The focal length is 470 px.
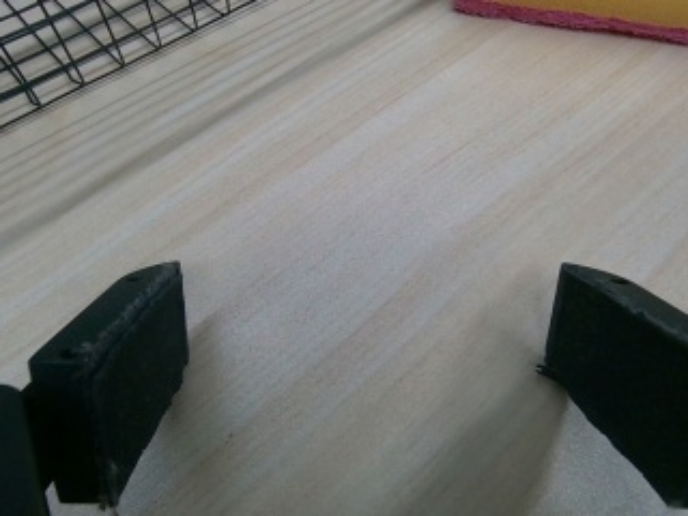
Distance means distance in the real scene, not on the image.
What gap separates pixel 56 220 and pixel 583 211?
0.455ft

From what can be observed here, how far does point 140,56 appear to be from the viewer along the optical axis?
0.146 metres

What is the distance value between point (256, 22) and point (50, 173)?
0.274 ft

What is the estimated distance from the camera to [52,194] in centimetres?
12.1

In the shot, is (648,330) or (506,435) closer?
(648,330)

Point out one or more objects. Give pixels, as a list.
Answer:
- basket mesh (1, 65)

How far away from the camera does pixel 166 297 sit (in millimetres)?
80

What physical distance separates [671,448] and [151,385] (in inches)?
3.08

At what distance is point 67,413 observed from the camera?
0.059 meters

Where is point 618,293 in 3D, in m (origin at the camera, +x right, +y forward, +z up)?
(0.045, 0.077, -0.006)

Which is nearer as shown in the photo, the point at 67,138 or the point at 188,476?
the point at 188,476

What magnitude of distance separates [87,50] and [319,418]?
0.453ft

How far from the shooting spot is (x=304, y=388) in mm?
101

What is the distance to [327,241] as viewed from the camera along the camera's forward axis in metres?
0.118

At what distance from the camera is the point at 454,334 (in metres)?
0.109

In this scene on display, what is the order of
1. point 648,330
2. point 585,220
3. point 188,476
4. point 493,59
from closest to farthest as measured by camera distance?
point 648,330
point 188,476
point 585,220
point 493,59

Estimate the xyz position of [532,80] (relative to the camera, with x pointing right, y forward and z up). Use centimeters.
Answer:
(5.9, 14.9, 5.6)

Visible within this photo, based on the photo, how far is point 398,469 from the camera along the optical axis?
0.095 metres
